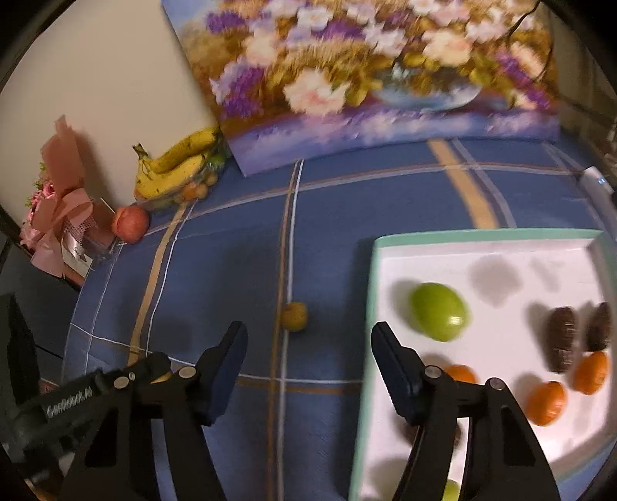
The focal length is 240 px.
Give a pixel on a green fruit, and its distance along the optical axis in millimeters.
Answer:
[440, 311], 137 millimeters

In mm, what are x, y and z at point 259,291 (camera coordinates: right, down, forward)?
(-48, 26, 232)

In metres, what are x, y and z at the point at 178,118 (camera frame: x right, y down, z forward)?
(-0.238, -0.271, 0.328)

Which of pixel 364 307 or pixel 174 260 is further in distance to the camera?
pixel 174 260

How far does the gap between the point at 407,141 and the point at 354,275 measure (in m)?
0.22

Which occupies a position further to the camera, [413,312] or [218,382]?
[413,312]

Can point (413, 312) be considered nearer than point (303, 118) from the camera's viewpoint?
Yes

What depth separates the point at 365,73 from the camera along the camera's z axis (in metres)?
0.22

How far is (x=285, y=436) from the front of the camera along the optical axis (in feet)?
0.51

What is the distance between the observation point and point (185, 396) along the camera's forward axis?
6.2 centimetres

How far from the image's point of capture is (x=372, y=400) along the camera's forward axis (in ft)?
0.44

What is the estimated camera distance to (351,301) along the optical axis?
19.7cm

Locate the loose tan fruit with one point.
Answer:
(294,316)

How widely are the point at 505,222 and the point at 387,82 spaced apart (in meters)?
0.22

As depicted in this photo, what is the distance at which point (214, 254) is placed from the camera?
28.2 centimetres

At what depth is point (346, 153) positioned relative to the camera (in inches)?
11.98

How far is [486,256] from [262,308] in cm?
21.6

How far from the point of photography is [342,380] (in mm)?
167

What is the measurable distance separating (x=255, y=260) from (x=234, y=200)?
125 mm

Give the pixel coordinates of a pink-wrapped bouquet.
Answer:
(62, 200)
